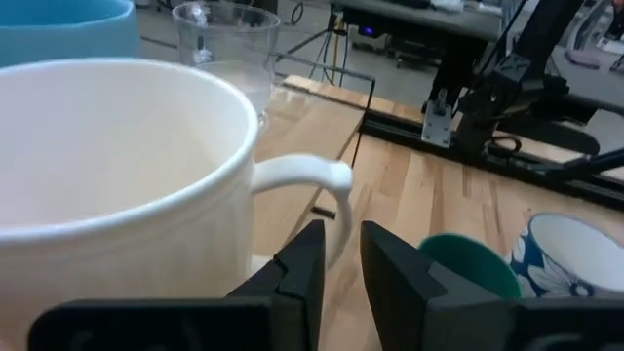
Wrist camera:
Question: How far am I from the green cup, measured at the fingertips?
Answer: 7.8 inches

Question: How far am I from the blue mug at pixel (564, 257), measured at the fingertips?
Answer: 10.6 inches

Question: How far am I from the white mug at pixel (133, 176), measured at the fingertips?
Answer: 3.8 inches

